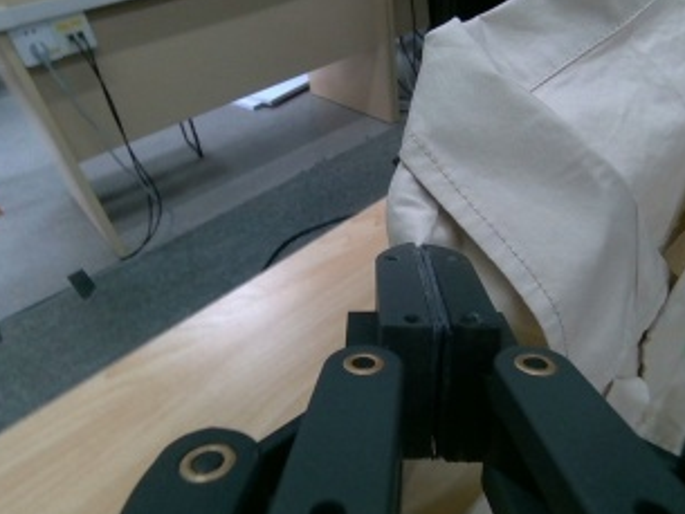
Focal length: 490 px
Compare the depth of the surface at [612, 61] and the surface at [34, 187]. Which is farther?
=> surface at [34, 187]
Compare the depth of the surface at [454, 398] and the surface at [198, 304]. Which is farther?
=> surface at [198, 304]
Compare the depth of the surface at [236, 14] and the surface at [335, 371]. Which is farther?
=> surface at [236, 14]
How far do you reckon the surface at [335, 371] is from the surface at [198, 304]? Report lengths in m.
=> 1.34
What is the direct line distance between the surface at [612, 61] and the surface at [46, 207]? Report lengths in m.
=> 2.04
From where this photo was taken, how far away is the surface at [46, 207]? Report lengths in m.
=> 1.84
How long would a straight line from the surface at [236, 14] to the surface at [454, 398] be? Report lengths in m.
=> 1.58
